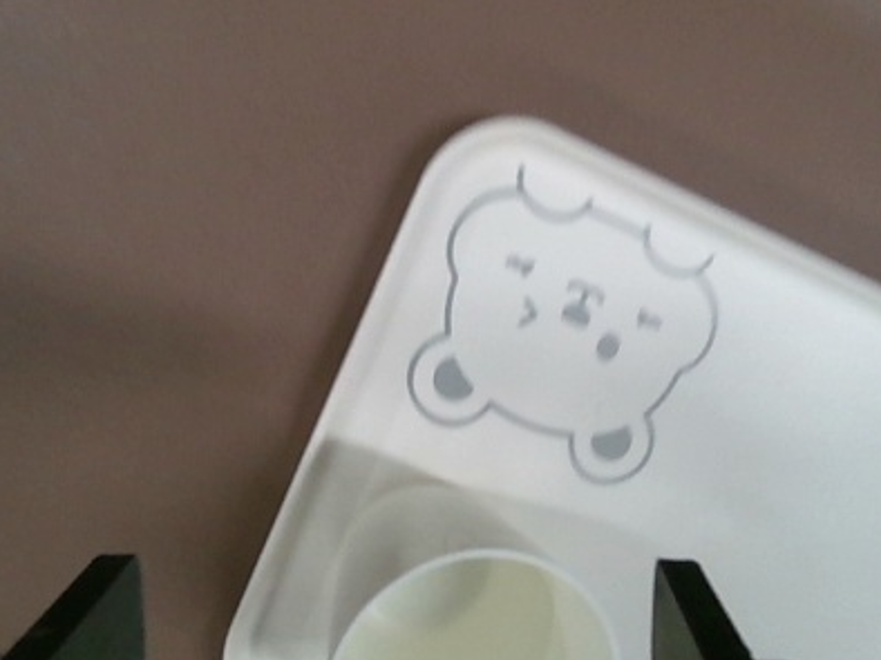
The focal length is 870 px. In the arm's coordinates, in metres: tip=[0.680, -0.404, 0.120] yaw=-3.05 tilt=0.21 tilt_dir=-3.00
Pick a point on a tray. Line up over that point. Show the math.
Tray: pixel (595, 352)
Where the gripper would land: (344, 441)
Offset right in the picture ≈ 0.087 m
Offset up in the picture ≈ 0.025 m
Picture right, in the arm's axes = (cos(yaw), sin(yaw)) = (cos(-3.05), sin(-3.05)) = (-0.996, -0.091)
Picture up, in the arm's axes = (-sin(yaw), cos(yaw)) = (0.091, -0.996)
Move = offset right × picture right + offset up × picture up = 0.087 × (-0.996, -0.091) + 0.025 × (0.091, -0.996) = (-0.084, -0.033) m
Goal = tip + move = (0.680, -0.404) + (-0.084, -0.033) = (0.596, -0.437) m
Distance to move = √((-0.084)² + (-0.033)²) = 0.090 m
Lined up before moving (within 0.02 m)? 0.090 ≥ 0.02, so no
